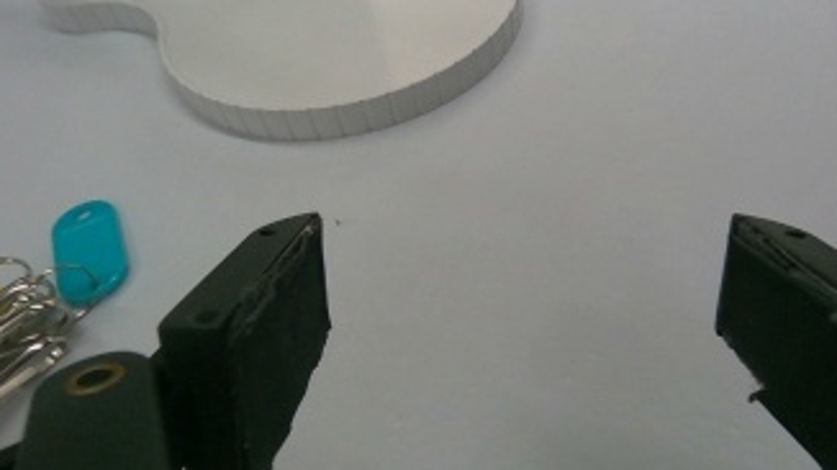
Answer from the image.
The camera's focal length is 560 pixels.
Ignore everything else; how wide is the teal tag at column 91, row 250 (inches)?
1.0

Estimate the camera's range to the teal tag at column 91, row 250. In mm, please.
191

